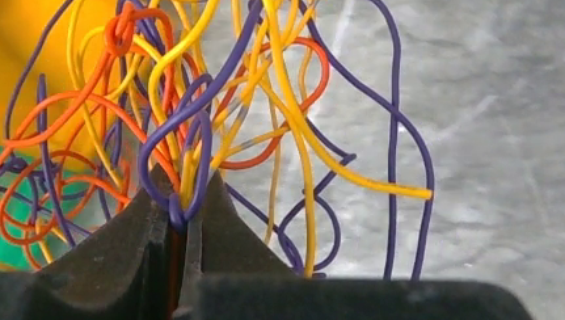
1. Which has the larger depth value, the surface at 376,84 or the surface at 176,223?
The surface at 376,84.
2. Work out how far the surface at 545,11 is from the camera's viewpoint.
10.8 inches.
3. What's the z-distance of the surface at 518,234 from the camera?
11.4 inches.
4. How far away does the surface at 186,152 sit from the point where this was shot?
4.9 inches.
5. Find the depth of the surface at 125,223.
3.8 inches.
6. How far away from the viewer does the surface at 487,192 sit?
11.6 inches.
